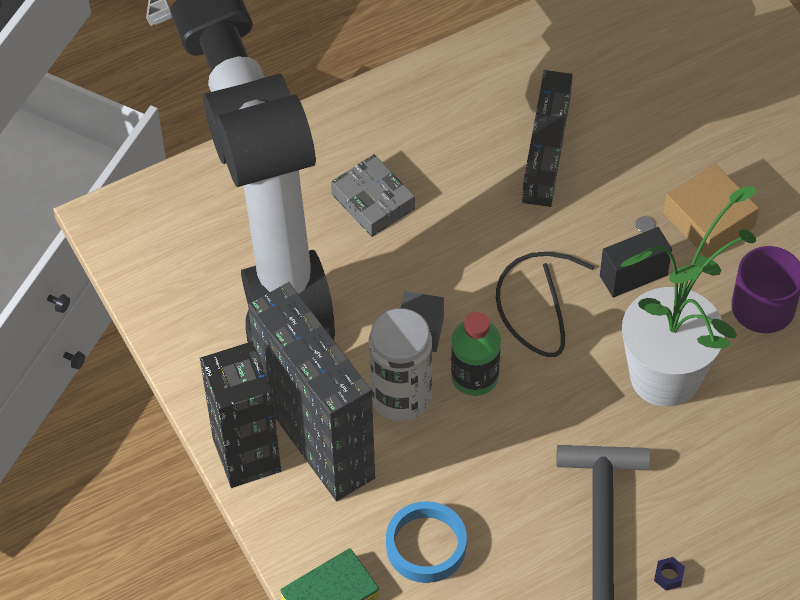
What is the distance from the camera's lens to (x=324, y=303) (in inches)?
109.15

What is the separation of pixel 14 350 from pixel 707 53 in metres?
1.051

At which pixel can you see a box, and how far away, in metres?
[373,195], 2.958 metres

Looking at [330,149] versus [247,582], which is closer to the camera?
[330,149]

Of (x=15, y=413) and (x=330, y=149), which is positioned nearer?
(x=330, y=149)

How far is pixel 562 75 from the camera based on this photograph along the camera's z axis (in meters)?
3.038

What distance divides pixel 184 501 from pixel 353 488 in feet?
2.786

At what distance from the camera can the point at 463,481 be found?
2.771 meters

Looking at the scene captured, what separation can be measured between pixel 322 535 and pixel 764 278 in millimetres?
658

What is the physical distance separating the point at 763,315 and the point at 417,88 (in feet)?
1.890

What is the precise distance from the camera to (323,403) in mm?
2584

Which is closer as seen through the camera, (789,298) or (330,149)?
(789,298)

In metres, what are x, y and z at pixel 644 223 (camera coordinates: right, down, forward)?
(0.315, -0.098, 2.965)

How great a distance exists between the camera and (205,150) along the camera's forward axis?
3036 mm

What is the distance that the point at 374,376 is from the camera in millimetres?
2751

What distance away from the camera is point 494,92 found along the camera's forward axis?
3.083 m

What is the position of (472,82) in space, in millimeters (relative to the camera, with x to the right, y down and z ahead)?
(97, -292, 3092)

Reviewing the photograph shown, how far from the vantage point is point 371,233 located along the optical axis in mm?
2953
